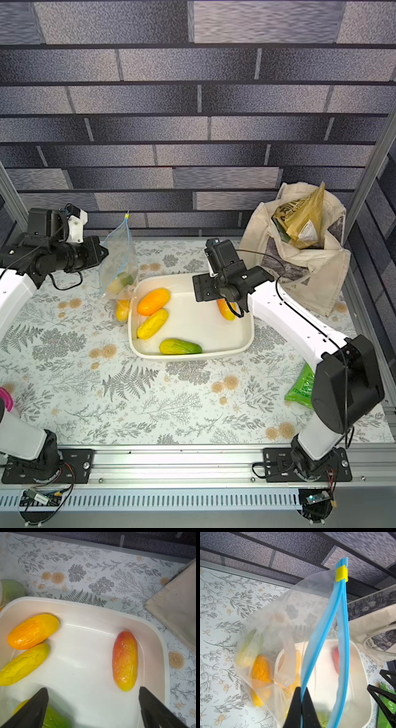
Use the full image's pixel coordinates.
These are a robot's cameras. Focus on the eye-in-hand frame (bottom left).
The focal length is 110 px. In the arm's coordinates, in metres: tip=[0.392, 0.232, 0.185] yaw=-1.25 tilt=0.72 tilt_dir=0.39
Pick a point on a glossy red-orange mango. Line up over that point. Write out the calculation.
Glossy red-orange mango: at (125, 660)
Where the gripper would land: (96, 673)
Gap right in the image ≈ 0.061 m
Gap up in the image ≈ 0.027 m
Image right, in the arm's axes = (cos(yaw), sin(yaw)) = (cos(-1.25), sin(-1.25)) = (0.315, -0.949)
Image up, in the arm's axes = (-sin(yaw), cos(yaw)) = (0.949, 0.315)
Move = gap right × image right + gap up × image up = 0.061 × (0.315, -0.949) + 0.027 × (0.949, 0.315) = (0.045, -0.049) m
Goal = tip + move = (0.392, 0.232) + (0.045, -0.049) = (0.437, 0.183) m
Length of the move = √(0.045² + (-0.049)²) = 0.067 m
Lined up before moving (within 0.02 m)? 0.067 ≥ 0.02, so no
